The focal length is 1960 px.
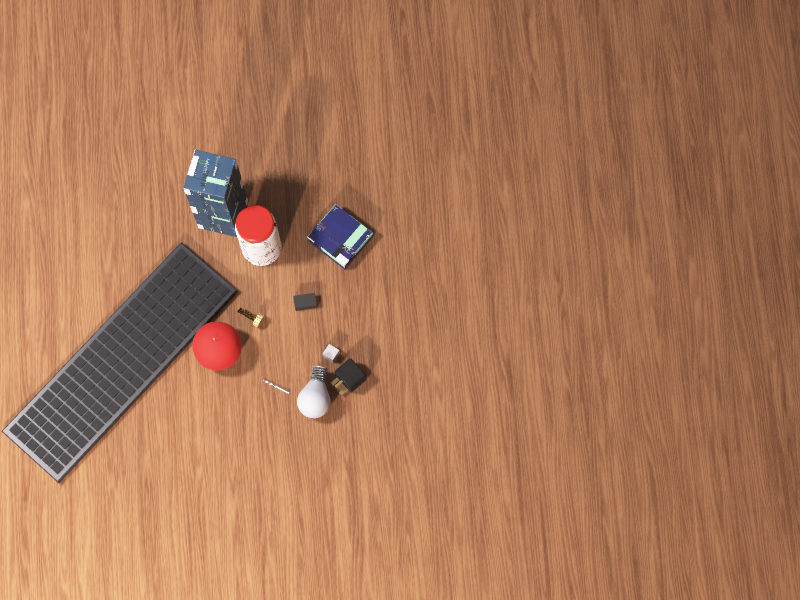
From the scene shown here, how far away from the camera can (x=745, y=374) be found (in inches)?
127.39

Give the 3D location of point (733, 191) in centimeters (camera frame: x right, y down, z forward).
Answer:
(56.7, -18.4, 332.4)

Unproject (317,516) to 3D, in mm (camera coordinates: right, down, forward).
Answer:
(-134, 353, 3185)

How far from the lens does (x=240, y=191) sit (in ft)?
10.649

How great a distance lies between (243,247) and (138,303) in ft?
0.677

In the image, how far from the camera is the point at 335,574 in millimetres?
3158

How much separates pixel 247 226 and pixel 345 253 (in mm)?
190

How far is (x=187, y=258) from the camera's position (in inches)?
129.64

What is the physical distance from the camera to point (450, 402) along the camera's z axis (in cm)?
323.3

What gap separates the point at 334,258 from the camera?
3.281 metres

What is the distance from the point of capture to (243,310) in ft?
10.721

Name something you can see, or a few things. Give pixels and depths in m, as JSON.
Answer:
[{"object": "box", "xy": [340, 236], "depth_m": 3.289}, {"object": "jar", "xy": [258, 235], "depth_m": 3.177}]

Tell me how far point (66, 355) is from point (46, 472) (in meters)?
0.201

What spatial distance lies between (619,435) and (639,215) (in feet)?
1.257

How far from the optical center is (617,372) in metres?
3.241
